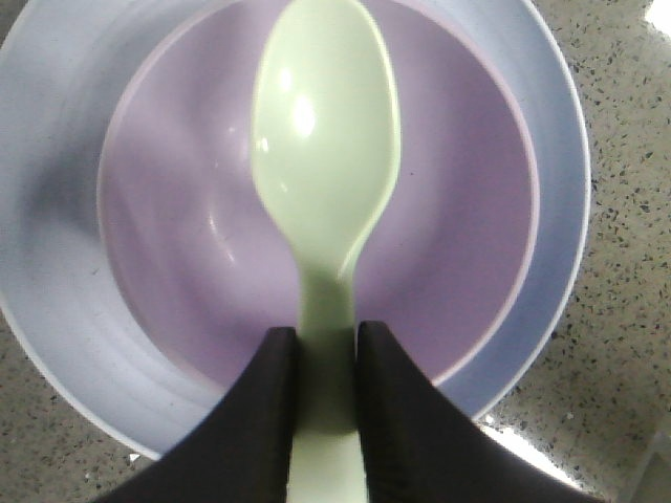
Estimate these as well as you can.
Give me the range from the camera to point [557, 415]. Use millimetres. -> 225 mm.
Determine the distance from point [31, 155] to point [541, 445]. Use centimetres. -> 23.7 cm.
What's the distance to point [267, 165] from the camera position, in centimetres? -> 11.1 cm.
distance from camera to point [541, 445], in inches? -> 8.8 in.
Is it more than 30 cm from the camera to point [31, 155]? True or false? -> False.
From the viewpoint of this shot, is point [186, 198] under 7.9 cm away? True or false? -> False.
